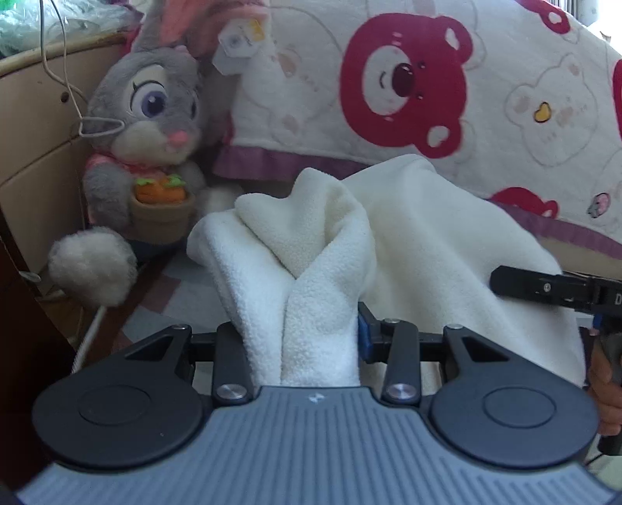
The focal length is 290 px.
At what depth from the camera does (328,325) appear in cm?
10.5

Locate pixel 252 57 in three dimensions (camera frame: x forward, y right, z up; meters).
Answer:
(0.341, -0.085, 0.275)

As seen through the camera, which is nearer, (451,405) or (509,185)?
(451,405)

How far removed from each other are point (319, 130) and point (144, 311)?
1.175ft

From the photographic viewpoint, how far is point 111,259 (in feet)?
0.893

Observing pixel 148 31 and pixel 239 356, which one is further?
pixel 148 31

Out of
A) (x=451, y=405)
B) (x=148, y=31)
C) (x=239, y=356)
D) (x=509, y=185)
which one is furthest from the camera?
(x=509, y=185)

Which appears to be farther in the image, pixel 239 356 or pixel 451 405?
pixel 239 356

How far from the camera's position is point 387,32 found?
0.335 meters

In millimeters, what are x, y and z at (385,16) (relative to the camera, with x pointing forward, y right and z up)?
(324, 109, 354)

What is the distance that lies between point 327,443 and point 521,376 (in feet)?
0.171

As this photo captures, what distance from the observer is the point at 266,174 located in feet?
1.407

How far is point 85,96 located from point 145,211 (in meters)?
0.208

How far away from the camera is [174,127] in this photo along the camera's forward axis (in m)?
0.318

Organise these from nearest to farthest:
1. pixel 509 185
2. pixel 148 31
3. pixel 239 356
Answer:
pixel 239 356
pixel 148 31
pixel 509 185

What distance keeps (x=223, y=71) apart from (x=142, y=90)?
118 millimetres

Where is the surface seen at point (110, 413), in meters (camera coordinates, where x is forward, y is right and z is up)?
(0.047, -0.046, -0.037)

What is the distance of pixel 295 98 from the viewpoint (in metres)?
0.387

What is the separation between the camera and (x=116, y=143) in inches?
12.35

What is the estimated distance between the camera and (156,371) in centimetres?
6.4

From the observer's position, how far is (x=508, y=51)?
0.304 meters

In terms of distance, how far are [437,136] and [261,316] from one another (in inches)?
16.87

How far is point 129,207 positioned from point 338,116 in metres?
0.330
